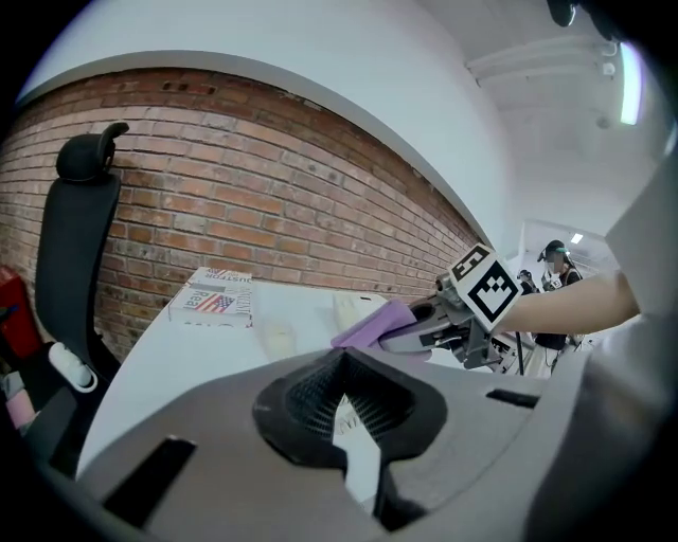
Is the point at <390, 371> in excess of 5.6 in from the lens?
a: Yes b: No

b

Is the point at <351, 306> in excess of 30 in from the lens?
a: Yes b: No

b

Is the point at <219, 303> in excess of 20 in from the lens?
a: No b: Yes

a

Is the point at <416, 376> in excess of 5 in from the lens?
a: Yes b: No

b

Is the point at <319, 155> in excess of 50 in from the lens?
a: No b: Yes

a

Is the point at <313, 256> in excess of 34 in from the lens?
a: No b: Yes

a

Find the depth of the point at <354, 317>.
a: 15.4 in b: 4.3 in c: 8.2 in d: 29.1 in

a

